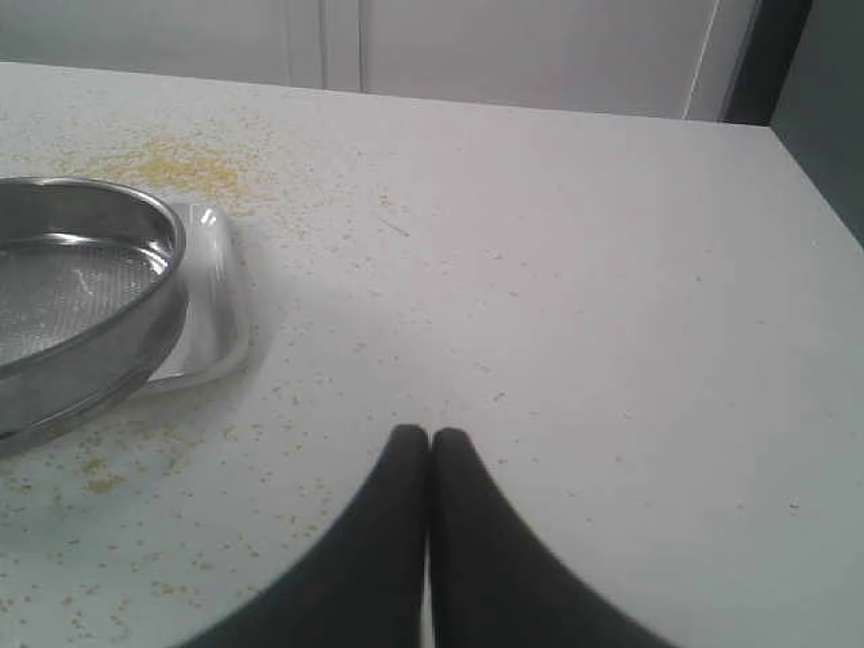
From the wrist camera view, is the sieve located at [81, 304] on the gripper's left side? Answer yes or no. yes
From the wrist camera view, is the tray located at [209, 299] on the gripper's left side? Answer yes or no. yes
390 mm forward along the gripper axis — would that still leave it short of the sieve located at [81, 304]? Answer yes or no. no
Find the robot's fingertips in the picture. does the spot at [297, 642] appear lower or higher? In the picture, the spot at [297, 642] appears lower than the robot's fingertips.
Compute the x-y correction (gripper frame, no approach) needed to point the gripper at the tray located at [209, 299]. The sideways and vertical offset from the gripper's axis to the tray located at [209, 299] is 13.2 cm left and 7.4 cm down.
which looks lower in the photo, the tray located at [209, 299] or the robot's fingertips In the photo, the robot's fingertips appear lower than the tray located at [209, 299].
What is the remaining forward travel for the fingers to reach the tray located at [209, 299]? About 28.5 cm along the axis.
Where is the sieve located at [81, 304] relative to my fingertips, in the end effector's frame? It's 19.9 cm left, 6.9 cm down and 26.4 cm forward.
